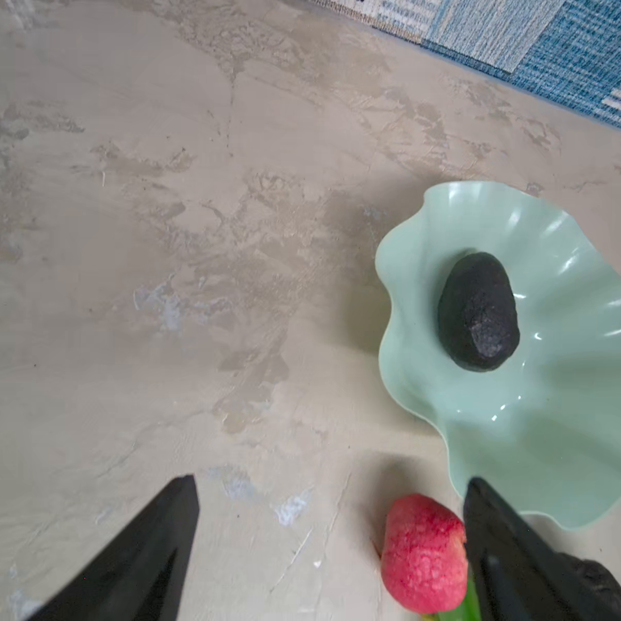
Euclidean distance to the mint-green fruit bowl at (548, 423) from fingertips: 10.1 inches
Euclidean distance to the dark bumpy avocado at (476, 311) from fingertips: 7.8 inches
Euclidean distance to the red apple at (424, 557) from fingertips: 5.3 inches
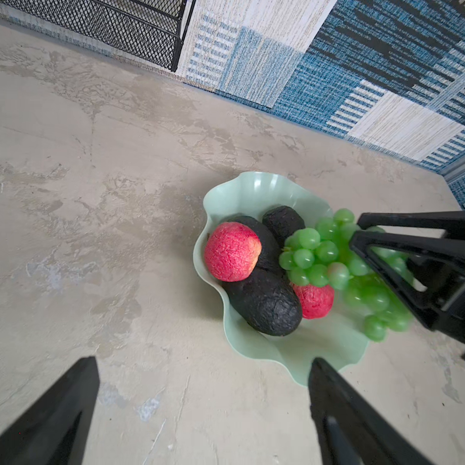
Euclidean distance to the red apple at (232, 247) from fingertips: 6.1 inches
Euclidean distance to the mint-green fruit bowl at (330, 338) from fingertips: 10.4 inches
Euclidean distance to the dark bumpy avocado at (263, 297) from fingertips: 7.3 inches
